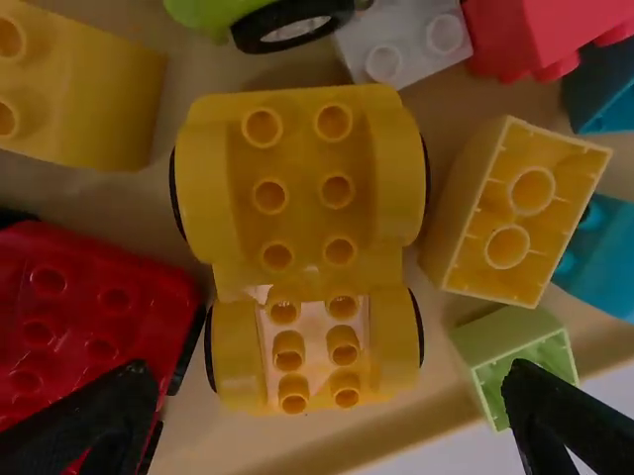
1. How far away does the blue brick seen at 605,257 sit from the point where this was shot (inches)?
approx. 4.6 inches
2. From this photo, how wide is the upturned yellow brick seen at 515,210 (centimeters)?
approx. 3.6 centimeters
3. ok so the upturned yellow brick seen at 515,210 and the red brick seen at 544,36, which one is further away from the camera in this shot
the upturned yellow brick
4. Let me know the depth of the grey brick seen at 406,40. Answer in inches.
approx. 3.8 inches
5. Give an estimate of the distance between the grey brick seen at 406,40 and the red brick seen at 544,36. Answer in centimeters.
approx. 3.2 centimeters
